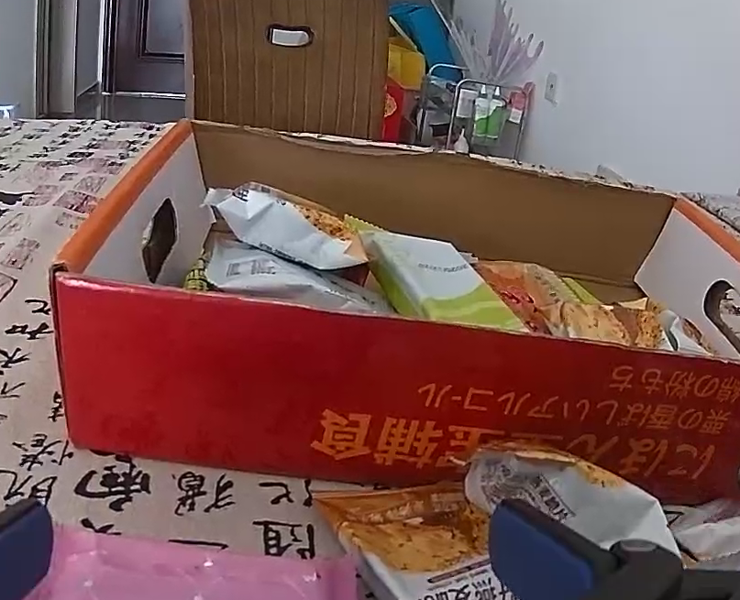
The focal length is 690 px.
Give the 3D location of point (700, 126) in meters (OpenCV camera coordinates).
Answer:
(0.677, -0.352, 1.248)

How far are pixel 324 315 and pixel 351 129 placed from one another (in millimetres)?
1106

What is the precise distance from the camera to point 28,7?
9.105ft

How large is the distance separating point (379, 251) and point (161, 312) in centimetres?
13.4

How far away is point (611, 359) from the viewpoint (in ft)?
0.683

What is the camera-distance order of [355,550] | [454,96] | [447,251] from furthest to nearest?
[454,96] > [447,251] > [355,550]

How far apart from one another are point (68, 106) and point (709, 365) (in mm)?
4059

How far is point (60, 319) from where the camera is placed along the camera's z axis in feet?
0.637

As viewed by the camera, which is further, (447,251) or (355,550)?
(447,251)

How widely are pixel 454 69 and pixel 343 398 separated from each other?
2.506 metres

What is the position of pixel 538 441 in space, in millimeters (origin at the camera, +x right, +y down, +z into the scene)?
(58, 47, 224)

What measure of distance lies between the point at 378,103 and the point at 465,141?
903mm

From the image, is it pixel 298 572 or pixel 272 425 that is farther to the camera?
pixel 272 425

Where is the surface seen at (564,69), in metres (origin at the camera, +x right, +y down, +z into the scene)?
(0.575, -0.665, 1.858)

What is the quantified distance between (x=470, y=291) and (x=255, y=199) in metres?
0.097

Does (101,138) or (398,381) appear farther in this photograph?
(101,138)

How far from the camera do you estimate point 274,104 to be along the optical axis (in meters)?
1.178

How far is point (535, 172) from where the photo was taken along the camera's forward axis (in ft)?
1.345

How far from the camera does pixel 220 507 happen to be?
210 mm

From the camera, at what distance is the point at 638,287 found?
0.447 m

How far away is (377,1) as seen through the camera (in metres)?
1.216

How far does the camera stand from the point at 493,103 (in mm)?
1974

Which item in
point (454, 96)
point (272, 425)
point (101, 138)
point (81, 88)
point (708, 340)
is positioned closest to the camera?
point (272, 425)
